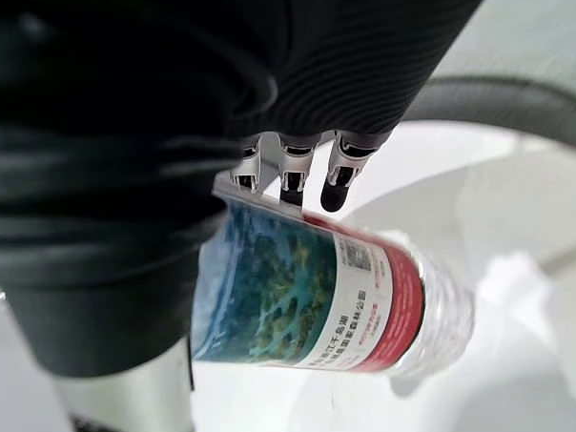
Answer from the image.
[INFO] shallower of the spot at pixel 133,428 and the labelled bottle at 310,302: The spot at pixel 133,428
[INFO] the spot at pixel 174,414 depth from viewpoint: 0.07m
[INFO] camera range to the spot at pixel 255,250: 0.08m
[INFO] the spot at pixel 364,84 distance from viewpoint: 0.07m
